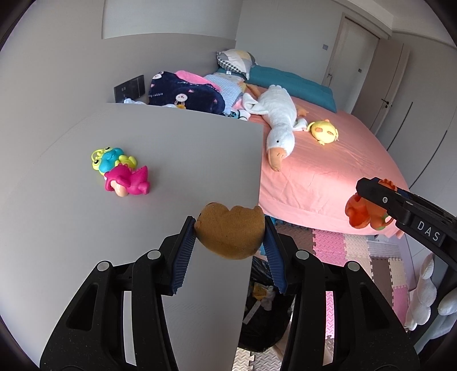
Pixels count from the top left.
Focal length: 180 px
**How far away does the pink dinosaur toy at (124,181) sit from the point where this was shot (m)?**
around 0.191 meters

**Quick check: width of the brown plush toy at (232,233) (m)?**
around 0.030 meters

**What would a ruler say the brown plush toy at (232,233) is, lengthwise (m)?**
around 0.044 meters

